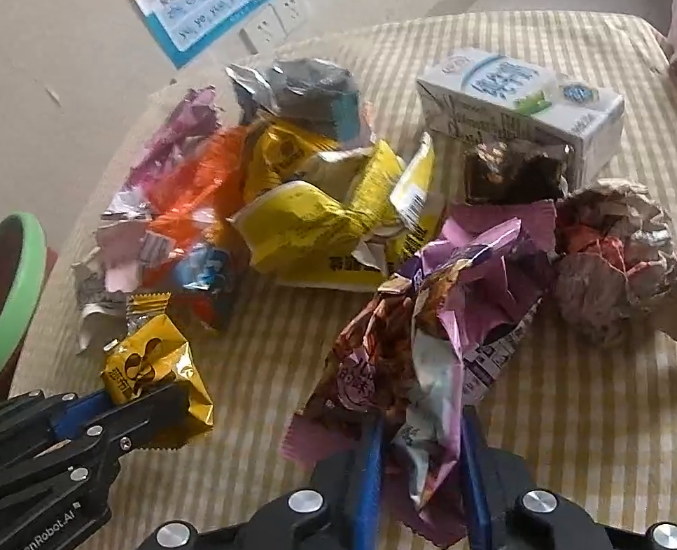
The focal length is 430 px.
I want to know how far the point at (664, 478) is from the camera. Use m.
Somewhere near 0.115 metres.
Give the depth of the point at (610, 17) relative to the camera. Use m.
Depth: 0.277 metres.
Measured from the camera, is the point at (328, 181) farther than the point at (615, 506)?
Yep
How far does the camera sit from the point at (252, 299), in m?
The depth is 0.238 metres.
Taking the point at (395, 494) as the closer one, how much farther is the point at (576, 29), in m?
Approximately 0.176 metres.
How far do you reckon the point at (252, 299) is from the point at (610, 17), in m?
Approximately 0.376 metres.
